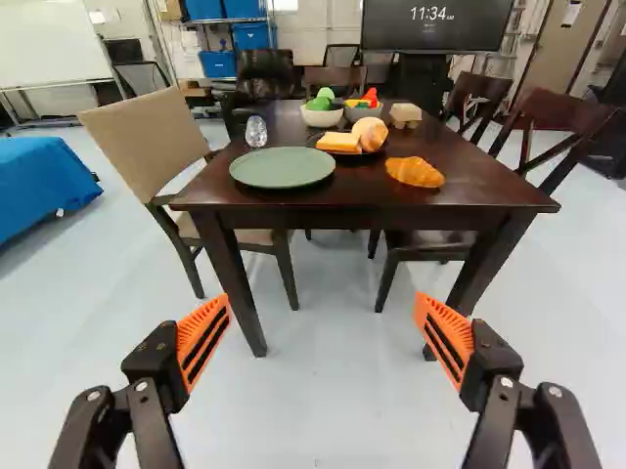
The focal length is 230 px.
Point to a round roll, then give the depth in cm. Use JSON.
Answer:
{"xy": [370, 133], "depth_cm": 62.5}

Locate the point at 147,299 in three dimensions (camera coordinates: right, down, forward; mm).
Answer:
(-837, 263, 1113)

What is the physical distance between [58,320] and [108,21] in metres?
4.69

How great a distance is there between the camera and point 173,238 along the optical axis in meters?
0.86

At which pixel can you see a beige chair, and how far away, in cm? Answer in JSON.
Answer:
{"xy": [147, 133], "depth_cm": 74.9}

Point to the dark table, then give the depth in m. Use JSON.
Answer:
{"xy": [372, 203], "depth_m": 0.454}

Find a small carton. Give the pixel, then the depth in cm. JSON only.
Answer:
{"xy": [406, 114], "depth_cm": 83.2}

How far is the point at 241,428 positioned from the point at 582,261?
6.179ft

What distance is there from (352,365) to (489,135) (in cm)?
345.9

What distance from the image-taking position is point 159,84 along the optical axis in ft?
7.42

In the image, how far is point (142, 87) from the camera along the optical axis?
7.300 feet

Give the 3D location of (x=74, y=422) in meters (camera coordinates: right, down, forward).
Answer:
(-0.098, 0.071, 0.088)

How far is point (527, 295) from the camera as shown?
110.9cm

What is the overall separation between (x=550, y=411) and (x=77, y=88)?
19.582 ft

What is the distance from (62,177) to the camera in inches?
60.54

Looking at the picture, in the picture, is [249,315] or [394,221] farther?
[249,315]

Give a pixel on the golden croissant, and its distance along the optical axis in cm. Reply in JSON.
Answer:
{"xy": [414, 173], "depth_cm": 49.6}

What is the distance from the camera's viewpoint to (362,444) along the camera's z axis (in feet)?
2.31

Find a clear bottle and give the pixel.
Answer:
(255, 133)

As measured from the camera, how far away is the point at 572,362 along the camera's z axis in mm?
875

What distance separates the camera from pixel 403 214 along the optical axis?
466 millimetres

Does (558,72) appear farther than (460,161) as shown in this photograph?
Yes
